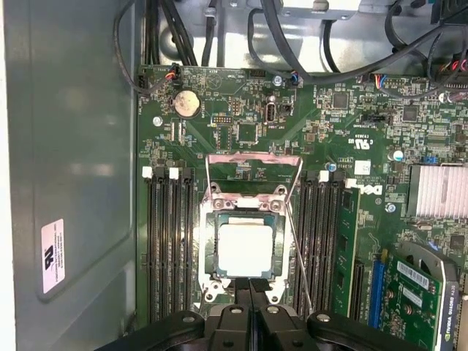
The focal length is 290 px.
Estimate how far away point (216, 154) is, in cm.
24.0
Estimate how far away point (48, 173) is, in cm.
12.5
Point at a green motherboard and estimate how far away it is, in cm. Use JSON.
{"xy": [341, 145], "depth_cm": 24.0}
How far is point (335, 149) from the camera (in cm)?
24.0
